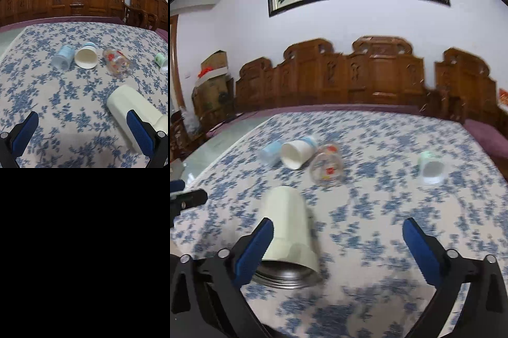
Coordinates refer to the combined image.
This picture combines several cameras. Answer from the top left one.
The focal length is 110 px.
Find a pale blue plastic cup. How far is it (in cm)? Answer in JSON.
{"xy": [63, 59], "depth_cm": 30.7}
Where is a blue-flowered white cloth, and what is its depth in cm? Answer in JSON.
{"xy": [51, 88], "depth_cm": 29.2}
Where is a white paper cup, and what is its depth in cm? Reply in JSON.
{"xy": [86, 57], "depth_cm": 32.9}
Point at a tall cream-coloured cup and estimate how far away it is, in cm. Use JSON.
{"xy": [130, 98], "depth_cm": 19.9}
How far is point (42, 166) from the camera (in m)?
0.156
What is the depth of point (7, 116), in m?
0.222
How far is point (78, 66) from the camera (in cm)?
35.5
